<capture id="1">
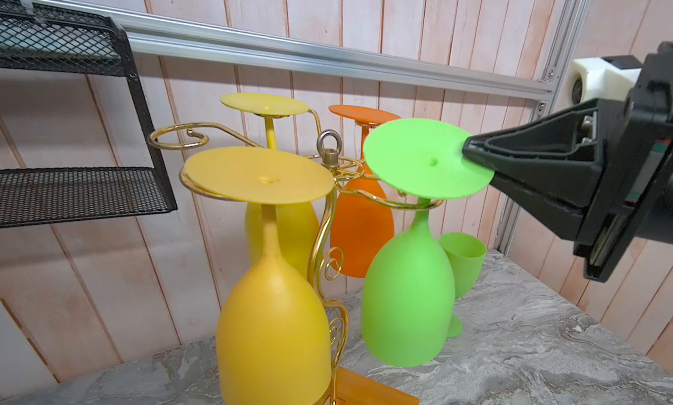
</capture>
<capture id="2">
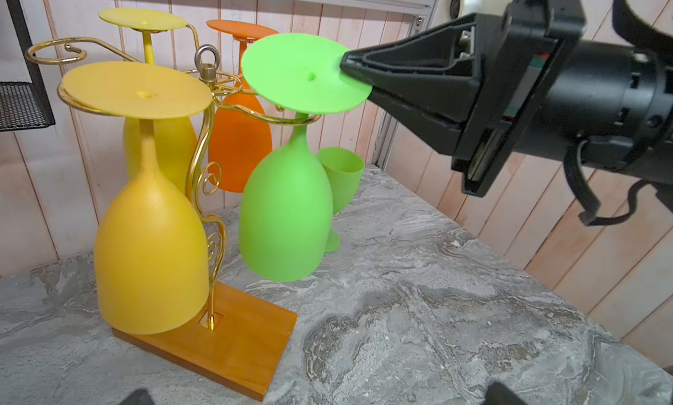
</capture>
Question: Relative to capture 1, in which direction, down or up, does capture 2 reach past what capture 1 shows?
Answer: down

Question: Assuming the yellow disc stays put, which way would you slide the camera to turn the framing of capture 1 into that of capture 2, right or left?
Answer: right

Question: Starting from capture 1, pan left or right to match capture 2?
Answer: right

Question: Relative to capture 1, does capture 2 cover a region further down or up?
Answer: down

